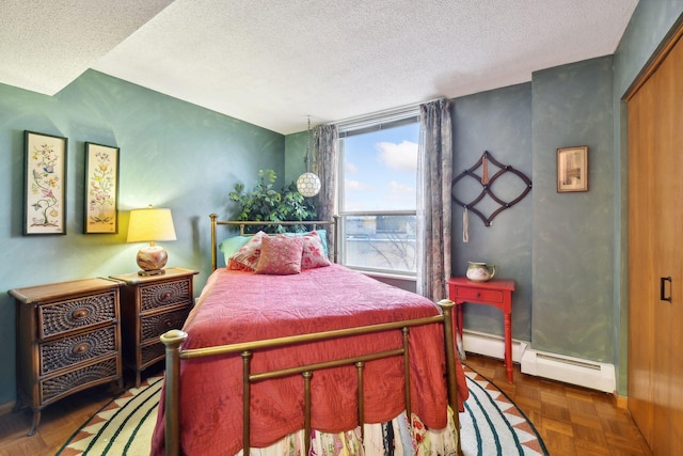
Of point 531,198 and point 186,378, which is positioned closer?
point 186,378

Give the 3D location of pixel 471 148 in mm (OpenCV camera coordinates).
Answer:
(1349, -822, 3150)

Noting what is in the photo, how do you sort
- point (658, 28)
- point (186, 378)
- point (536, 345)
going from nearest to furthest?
point (186, 378) → point (658, 28) → point (536, 345)

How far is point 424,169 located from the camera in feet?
10.9

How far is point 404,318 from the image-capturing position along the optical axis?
1616 mm

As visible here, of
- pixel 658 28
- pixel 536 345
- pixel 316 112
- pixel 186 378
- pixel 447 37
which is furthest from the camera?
pixel 316 112

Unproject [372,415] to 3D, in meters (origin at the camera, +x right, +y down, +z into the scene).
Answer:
(0.15, 0.91, 1.46)

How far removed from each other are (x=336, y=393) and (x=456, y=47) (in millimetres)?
2474

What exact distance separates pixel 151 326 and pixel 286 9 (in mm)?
2549

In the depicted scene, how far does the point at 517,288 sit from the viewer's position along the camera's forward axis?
2.90 meters

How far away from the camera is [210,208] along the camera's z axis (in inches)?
138

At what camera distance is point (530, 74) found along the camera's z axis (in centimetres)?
271

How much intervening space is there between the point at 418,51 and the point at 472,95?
1.09 m

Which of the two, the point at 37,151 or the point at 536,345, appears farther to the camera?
the point at 536,345

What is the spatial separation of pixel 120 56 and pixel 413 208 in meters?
3.05

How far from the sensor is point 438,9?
1871 millimetres

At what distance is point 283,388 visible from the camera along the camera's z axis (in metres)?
1.36

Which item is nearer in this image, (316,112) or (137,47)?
(137,47)

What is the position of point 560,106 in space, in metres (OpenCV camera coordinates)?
(1.85, -1.03, 2.55)

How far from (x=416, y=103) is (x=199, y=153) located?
2.48 metres

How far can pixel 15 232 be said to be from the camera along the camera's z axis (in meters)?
2.15

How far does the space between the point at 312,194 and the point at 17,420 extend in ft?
10.2

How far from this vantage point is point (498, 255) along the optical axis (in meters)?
3.00
